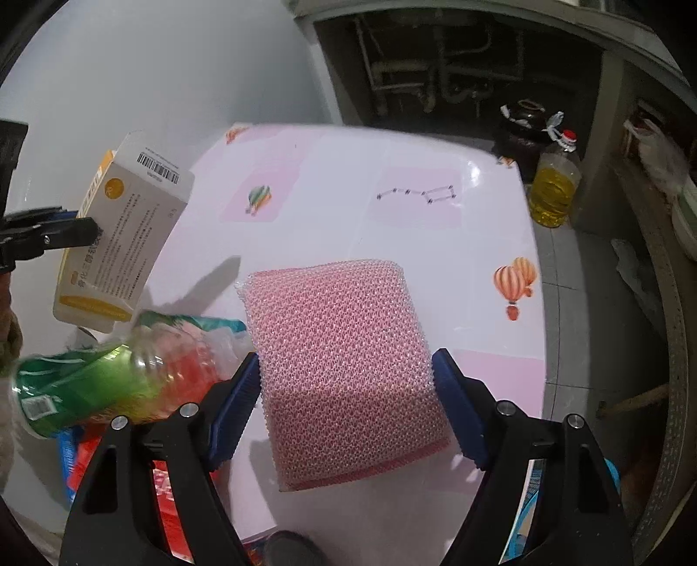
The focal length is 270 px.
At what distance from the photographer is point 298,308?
0.12 meters

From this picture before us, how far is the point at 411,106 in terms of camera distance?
47.07 inches

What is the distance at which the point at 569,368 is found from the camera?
51.0cm

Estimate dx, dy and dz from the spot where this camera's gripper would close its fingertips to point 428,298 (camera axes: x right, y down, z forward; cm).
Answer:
(6.3, -2.9, 7.2)

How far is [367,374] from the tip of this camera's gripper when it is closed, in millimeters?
20

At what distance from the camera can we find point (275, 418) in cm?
10.3

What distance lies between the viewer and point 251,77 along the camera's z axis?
1.778 ft

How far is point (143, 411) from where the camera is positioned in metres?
0.13

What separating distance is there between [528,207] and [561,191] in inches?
6.28

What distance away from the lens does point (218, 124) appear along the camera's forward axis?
507 millimetres

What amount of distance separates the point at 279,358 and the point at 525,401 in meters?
0.16

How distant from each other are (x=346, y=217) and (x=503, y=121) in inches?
36.39

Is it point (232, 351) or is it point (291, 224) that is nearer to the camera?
point (232, 351)

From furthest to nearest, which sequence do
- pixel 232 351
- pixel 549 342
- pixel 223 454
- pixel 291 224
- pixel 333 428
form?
pixel 549 342 → pixel 291 224 → pixel 232 351 → pixel 333 428 → pixel 223 454

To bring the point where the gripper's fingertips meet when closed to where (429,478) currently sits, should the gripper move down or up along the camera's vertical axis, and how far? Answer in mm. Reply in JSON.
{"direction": "down", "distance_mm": 86}

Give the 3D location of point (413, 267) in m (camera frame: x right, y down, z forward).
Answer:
(0.056, -0.017, 0.218)

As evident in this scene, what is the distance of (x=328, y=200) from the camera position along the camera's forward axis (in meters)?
0.29

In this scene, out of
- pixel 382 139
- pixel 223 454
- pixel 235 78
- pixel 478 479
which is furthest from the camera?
pixel 235 78

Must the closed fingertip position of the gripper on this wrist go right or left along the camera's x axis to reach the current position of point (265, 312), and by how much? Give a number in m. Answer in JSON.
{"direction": "left", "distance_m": 0.038}

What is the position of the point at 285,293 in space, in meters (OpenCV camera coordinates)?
(-0.029, 0.003, 0.127)

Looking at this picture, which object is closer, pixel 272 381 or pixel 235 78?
pixel 272 381

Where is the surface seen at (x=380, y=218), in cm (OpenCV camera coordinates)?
(3.4, -6.7, 25.5)

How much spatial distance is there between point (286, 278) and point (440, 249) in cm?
14.5

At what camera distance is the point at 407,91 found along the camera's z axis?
112.2 centimetres

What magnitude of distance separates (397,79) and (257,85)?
89.7 cm

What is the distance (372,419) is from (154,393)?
0.14 m

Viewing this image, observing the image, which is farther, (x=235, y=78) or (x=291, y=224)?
(x=235, y=78)
